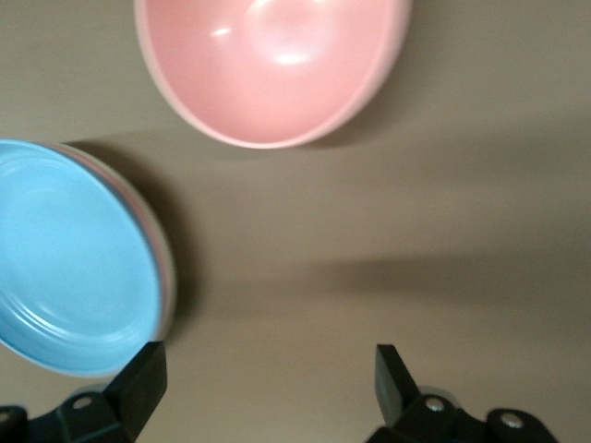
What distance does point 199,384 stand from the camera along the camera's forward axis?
32.5cm

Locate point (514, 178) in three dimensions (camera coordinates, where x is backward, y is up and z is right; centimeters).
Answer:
(-21.9, 2.7, 13.4)

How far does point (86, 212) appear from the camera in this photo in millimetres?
284

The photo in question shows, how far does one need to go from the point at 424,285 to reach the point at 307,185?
0.11 meters

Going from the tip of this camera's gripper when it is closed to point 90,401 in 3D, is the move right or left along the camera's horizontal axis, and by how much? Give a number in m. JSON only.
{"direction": "left", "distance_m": 0.051}

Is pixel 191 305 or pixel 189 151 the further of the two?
pixel 191 305

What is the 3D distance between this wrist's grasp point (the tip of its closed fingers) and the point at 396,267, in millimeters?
123

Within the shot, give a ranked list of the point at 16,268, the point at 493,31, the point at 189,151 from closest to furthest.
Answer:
the point at 493,31, the point at 189,151, the point at 16,268

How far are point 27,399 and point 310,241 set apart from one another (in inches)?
15.12

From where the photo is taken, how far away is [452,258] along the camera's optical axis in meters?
0.24

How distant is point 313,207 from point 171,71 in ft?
0.41

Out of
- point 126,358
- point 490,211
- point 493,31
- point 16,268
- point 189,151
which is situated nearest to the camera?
point 493,31

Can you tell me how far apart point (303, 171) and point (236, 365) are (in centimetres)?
18.0

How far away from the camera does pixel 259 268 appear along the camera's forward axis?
0.913 feet

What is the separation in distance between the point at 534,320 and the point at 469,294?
4.5 centimetres

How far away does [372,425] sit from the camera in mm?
292

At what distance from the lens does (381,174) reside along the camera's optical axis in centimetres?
23.7

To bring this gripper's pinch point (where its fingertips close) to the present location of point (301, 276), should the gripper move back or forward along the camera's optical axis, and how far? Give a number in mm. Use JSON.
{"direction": "forward", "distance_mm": 107}

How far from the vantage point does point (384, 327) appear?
266mm

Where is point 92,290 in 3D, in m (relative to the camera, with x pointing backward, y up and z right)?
(-0.303, -0.058, -0.175)

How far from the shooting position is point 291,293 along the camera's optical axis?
0.28 m

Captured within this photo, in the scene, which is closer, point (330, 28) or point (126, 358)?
point (330, 28)

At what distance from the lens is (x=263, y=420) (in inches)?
12.54

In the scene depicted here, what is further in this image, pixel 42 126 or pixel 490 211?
pixel 42 126

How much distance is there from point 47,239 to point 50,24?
0.17 meters

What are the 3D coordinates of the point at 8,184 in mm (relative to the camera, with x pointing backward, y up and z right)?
(-290, 32, -237)

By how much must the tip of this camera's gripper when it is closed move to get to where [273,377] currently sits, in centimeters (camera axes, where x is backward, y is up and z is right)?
(-13.9, -7.1, -1.0)
